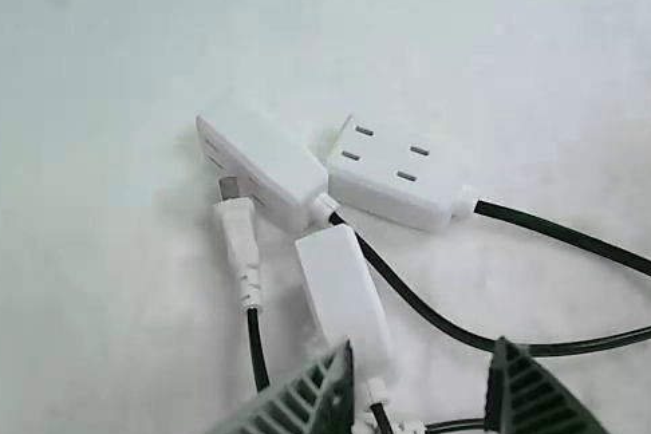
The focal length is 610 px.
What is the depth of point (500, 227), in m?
0.199
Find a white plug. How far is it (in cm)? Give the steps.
Location: (391, 174)
Edge pixels: (332, 152), (475, 202)
Size in the image = sqrt((475 - 332)**2 + (202 - 152)**2) = 151 px
Real size ~ 4.8 cm
Depth = focal length * real size / size in the image = 610 * 4.8 / 151 = 19.4 cm
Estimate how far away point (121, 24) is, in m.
0.242
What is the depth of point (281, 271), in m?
0.195
